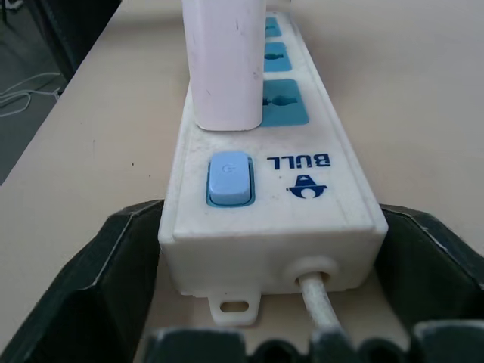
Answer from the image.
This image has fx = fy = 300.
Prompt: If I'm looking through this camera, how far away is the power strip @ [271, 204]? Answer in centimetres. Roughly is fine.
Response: 8 cm.

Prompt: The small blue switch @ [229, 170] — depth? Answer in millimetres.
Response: 82 mm.

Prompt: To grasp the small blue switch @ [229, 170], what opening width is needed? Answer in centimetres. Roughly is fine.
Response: 1 cm.

